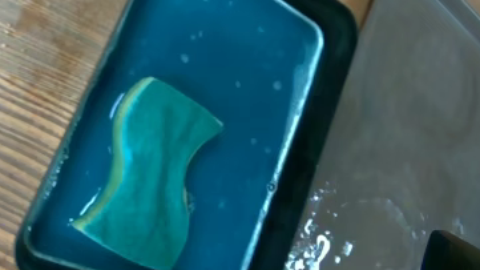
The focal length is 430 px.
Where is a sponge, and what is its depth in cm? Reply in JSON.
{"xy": [134, 221], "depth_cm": 30.0}
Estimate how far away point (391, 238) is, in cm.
42.2
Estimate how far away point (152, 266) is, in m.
0.307
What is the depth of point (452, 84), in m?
0.472
